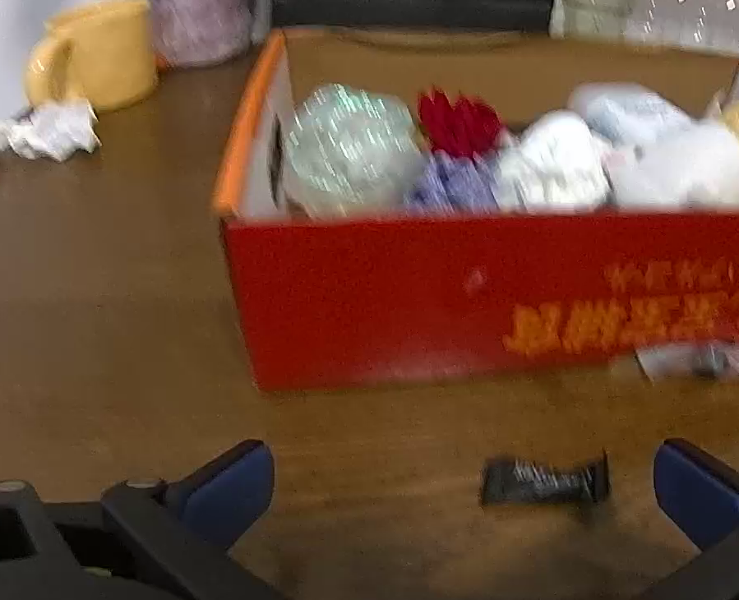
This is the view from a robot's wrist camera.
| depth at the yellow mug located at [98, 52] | 43 centimetres. |
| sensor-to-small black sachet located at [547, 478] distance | 17 centimetres. |
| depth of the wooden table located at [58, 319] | 25 centimetres. |
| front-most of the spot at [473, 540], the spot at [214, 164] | The spot at [473, 540]. |
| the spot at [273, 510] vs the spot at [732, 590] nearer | The spot at [732, 590]. |
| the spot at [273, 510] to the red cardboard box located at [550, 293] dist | 11 centimetres. |
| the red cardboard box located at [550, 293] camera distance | 19 centimetres. |
